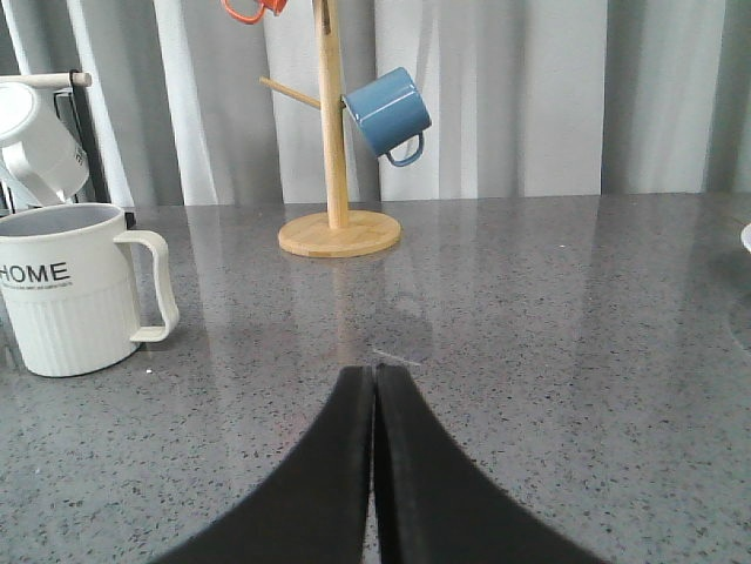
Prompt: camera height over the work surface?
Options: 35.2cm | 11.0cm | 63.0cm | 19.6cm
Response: 19.6cm

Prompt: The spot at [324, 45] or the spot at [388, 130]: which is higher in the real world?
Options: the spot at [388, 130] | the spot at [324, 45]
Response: the spot at [324, 45]

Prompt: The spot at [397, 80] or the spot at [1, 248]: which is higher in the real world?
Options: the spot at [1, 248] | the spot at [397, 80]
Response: the spot at [397, 80]

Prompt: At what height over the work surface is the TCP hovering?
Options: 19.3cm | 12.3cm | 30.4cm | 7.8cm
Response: 12.3cm

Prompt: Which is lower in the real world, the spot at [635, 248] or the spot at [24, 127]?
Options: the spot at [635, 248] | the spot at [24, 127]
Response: the spot at [635, 248]

